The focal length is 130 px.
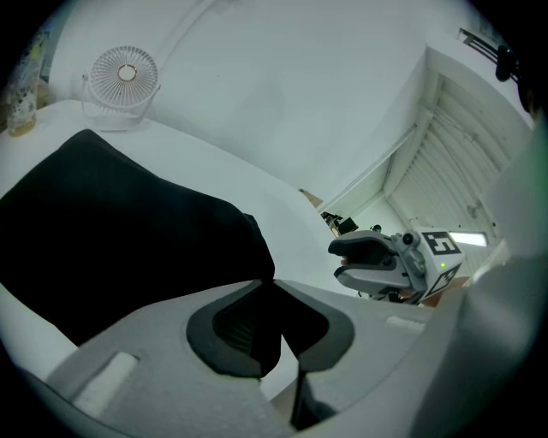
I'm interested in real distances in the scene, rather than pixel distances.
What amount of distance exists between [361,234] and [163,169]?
0.36m

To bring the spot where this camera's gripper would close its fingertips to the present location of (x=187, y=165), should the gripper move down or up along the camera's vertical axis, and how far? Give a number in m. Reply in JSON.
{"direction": "up", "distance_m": 0.167}

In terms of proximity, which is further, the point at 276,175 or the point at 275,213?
the point at 276,175

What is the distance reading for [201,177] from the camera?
25.5 cm

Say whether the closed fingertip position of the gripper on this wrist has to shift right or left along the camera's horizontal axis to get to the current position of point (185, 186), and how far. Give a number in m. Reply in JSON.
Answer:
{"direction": "left", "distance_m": 0.166}

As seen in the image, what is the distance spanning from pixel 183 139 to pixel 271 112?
0.37m

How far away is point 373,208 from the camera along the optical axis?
13.086 feet

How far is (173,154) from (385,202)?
5.72 m

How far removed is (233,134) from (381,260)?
2.016 ft

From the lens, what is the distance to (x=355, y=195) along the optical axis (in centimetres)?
257.5

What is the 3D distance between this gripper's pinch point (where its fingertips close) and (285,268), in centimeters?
15.0

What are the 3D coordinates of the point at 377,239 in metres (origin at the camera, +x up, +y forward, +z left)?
(-0.036, 0.165, -0.162)

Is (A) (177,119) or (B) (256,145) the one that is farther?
(B) (256,145)

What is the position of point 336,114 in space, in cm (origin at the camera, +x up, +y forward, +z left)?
(57.9, 56.9, -36.1)

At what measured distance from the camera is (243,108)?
400 millimetres

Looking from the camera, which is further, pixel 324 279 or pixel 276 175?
pixel 276 175

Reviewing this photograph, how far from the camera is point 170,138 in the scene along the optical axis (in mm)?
261

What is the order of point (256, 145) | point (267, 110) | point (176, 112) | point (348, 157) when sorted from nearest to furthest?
point (176, 112) → point (267, 110) → point (256, 145) → point (348, 157)

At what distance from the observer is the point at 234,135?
0.48 metres

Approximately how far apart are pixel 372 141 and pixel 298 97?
97.8 centimetres

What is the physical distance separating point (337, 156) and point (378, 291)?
1.05m

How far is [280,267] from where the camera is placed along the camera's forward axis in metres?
0.24

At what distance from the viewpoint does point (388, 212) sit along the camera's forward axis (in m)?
3.75

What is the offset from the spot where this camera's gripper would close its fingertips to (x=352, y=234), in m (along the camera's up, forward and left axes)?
(0.026, 0.070, -0.116)

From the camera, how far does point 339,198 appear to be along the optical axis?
5.242 feet

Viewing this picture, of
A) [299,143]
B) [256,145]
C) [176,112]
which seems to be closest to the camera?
[176,112]

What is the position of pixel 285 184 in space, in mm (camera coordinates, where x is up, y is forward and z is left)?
(172, 667, -72)
